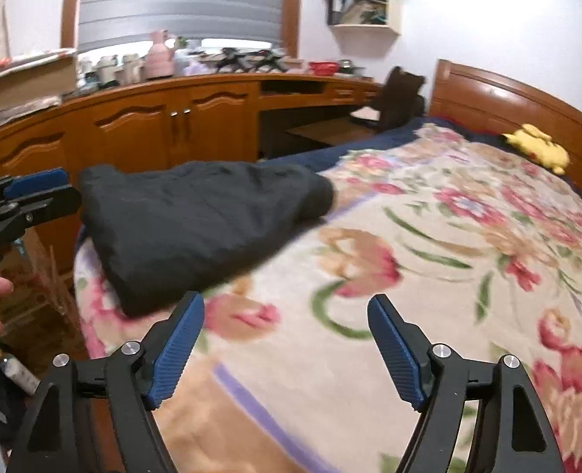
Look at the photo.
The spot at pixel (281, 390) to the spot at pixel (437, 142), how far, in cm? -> Approx. 130.7 centimetres.
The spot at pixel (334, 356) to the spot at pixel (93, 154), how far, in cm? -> Approx. 92.9 centimetres.
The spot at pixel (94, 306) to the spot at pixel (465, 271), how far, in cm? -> Approx. 54.6 centimetres.
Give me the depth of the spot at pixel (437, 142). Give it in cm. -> Approx. 111.6 centimetres.
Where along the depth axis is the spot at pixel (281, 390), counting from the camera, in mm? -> Approx. 213 millimetres.
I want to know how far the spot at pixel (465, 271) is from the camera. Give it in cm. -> Approx. 36.9 centimetres.
